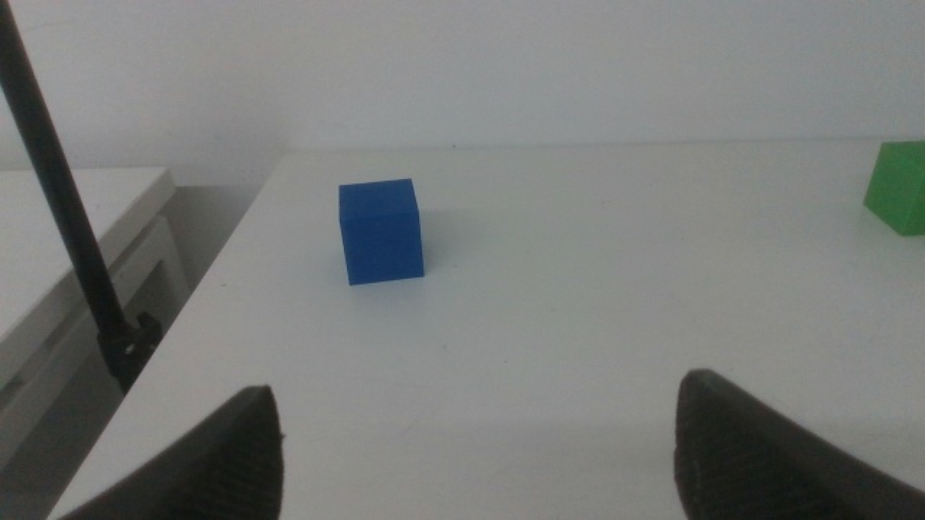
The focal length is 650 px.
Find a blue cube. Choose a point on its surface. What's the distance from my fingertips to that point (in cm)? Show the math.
Where the fingertips would meet: pixel (483, 430), depth ≈ 11.9 cm
Blue cube: pixel (383, 228), depth ≈ 42.8 cm
Forward = object depth - fingertip depth = 42.8 - 11.9 = 30.9 cm
Right of the fingertips ≈ -5.5 cm
Down from the fingertips ≈ -5.2 cm
Straight-line distance = √(forward² + right² + down²) = √(30.9² + (-5.5)² + (-5.2)²) = 31.8 cm
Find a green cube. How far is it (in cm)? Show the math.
Pixel: (899, 189)
Edges: (894, 142), (894, 230)
Size in the image = 230 - 142 = 88 px
Real size ≈ 6.6 cm
Distance from the camera = focal length · real size / size in the image = 650 · 6.6 / 88 = 48.8 cm
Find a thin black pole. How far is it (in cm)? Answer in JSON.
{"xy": [65, 204], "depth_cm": 44.1}
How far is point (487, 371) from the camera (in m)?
0.37
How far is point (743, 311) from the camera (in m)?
0.41
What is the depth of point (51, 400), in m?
0.45
